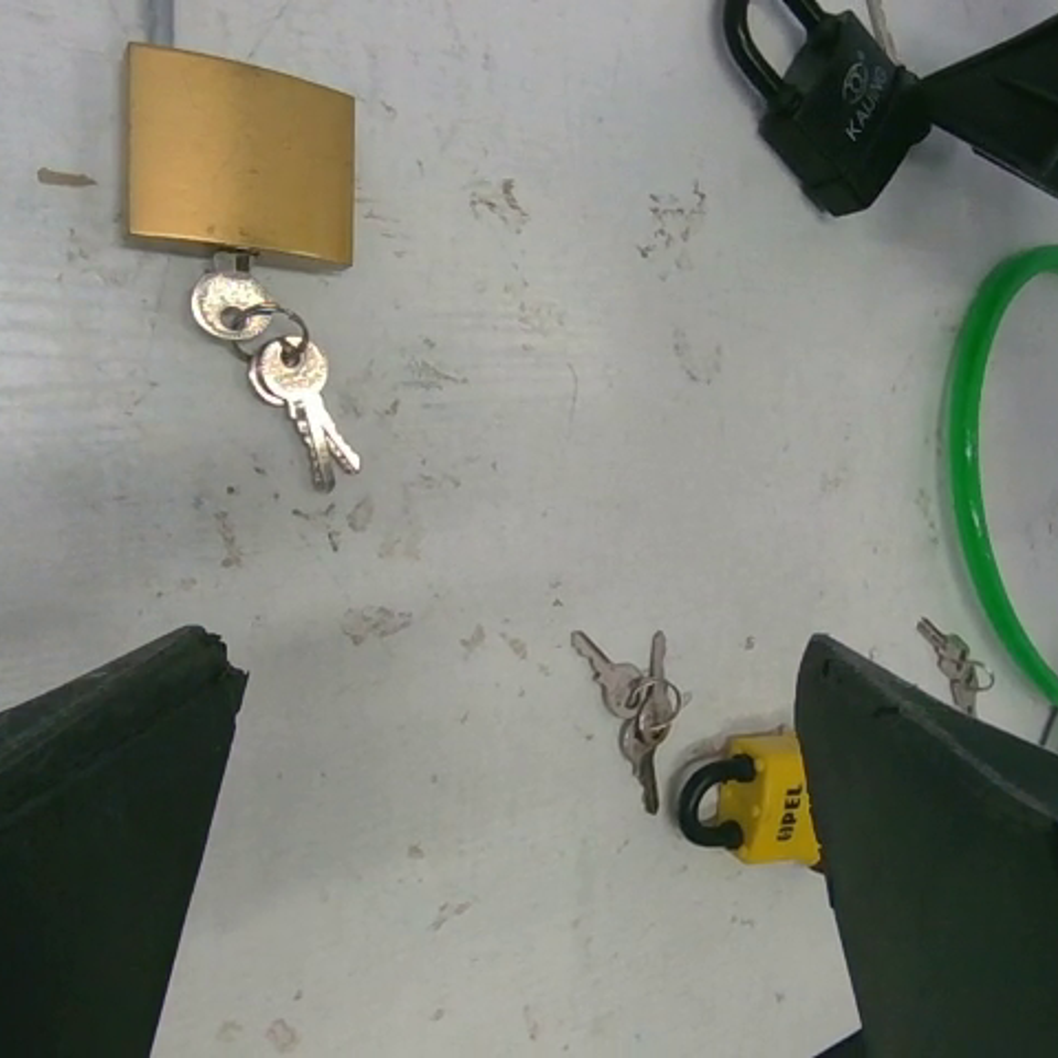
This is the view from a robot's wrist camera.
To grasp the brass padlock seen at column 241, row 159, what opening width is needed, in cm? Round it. 6 centimeters
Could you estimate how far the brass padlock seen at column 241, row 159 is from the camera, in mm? 235 millimeters
